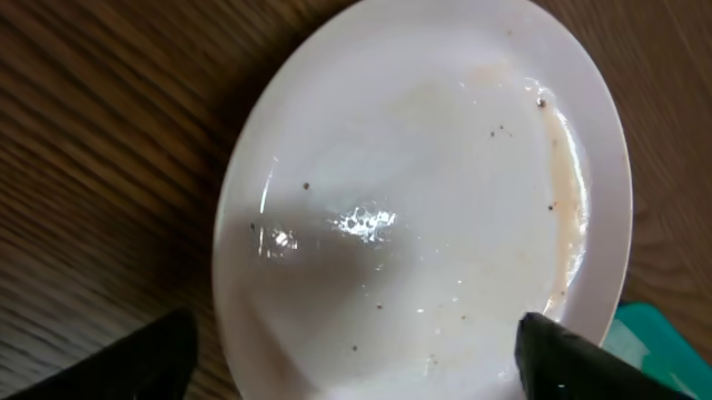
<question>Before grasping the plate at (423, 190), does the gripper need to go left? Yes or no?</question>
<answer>No</answer>
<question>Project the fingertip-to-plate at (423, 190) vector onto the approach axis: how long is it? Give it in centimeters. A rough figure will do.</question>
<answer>6 centimetres</answer>
